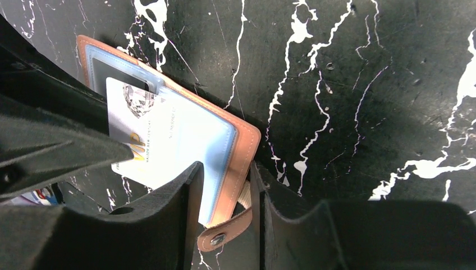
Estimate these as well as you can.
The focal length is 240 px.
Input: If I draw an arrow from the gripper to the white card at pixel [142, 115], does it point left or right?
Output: Left.
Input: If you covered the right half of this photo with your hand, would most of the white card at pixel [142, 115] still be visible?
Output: Yes.
